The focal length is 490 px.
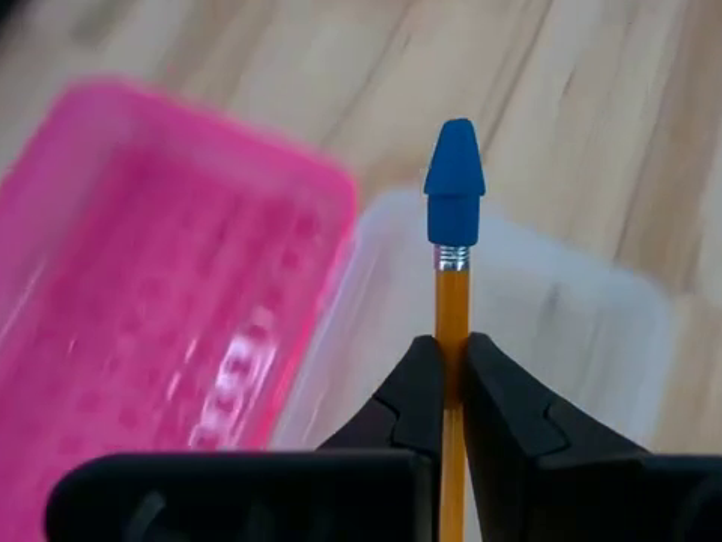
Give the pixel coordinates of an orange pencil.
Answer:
(453, 392)

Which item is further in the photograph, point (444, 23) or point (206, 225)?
point (444, 23)

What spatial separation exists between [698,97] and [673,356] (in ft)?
0.479

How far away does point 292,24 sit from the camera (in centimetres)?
26.2

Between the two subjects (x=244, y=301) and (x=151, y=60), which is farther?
(x=151, y=60)

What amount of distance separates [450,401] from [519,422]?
0.086 feet

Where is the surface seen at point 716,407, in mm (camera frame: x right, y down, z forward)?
(165, 63, 208)

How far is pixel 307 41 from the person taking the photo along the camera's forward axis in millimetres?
260

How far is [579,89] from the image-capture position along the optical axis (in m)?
0.251

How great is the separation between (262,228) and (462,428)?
16.0cm

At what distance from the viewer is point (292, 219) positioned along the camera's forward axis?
23.2 centimetres

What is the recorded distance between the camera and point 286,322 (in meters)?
0.218

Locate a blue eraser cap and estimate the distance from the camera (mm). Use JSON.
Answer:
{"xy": [453, 157], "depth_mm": 91}

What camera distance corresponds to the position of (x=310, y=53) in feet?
0.846

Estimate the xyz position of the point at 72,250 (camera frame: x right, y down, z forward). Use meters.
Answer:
(-0.124, -0.009, 0.224)

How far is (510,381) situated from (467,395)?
0.012 metres

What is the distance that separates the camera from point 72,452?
0.205 meters

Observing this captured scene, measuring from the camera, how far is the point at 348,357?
0.695 feet

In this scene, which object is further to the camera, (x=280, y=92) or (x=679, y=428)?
(x=280, y=92)
